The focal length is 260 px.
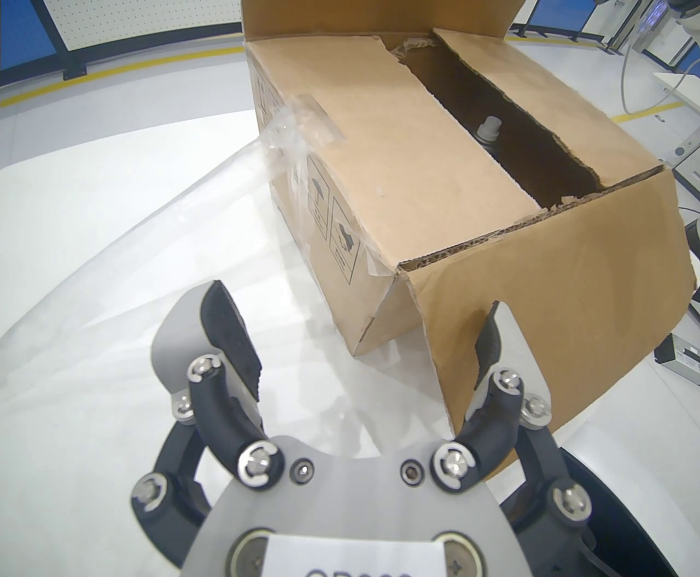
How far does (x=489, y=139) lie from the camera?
273mm

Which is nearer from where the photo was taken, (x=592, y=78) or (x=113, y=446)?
(x=113, y=446)

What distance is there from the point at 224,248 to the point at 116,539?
0.268m

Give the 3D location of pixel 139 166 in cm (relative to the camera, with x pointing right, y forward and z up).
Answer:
(-28.8, 33.0, 16.2)

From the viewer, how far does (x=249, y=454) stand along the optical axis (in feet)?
0.194

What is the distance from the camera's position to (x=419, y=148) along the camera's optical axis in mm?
163

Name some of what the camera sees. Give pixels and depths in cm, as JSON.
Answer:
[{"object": "grey cap", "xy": [487, 128], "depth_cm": 27.0}]

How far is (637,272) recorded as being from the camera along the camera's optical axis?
17.8 cm

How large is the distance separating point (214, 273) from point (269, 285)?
0.062 metres

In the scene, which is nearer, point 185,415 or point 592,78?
point 185,415

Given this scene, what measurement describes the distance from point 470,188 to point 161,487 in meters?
0.185

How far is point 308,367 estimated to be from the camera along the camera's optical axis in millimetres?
249

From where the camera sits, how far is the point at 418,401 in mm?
245

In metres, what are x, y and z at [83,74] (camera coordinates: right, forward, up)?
(-1.660, 1.395, 1.305)

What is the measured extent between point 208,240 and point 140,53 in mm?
2282

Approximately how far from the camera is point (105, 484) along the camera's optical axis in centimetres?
18.9

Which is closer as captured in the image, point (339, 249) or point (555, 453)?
point (555, 453)

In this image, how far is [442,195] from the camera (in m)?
0.148
